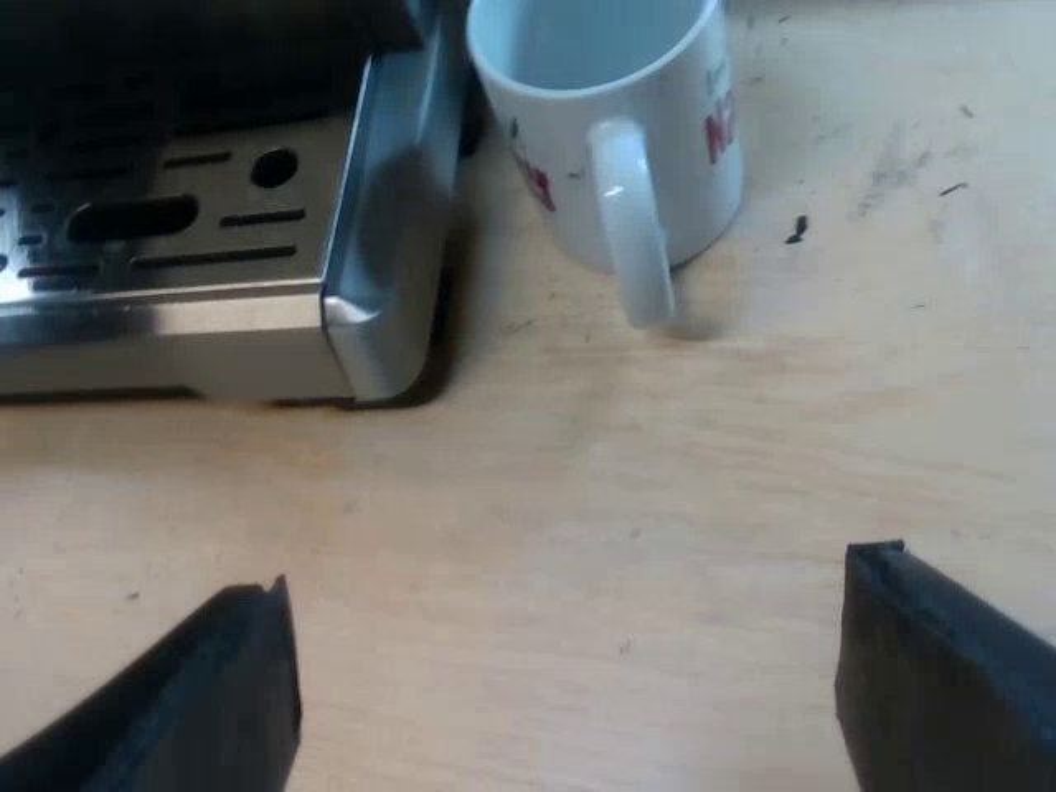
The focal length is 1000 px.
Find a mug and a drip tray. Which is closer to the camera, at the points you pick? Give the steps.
Mug: at (619, 126), depth ≈ 30.8 cm
Drip tray: at (180, 246), depth ≈ 36.9 cm
Comparison: 30.8 < 36.9
Closer to the camera: mug
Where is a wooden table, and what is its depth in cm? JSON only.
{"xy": [576, 479], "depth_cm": 34.9}
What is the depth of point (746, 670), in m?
0.30
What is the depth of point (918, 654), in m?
0.09
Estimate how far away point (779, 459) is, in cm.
33.5
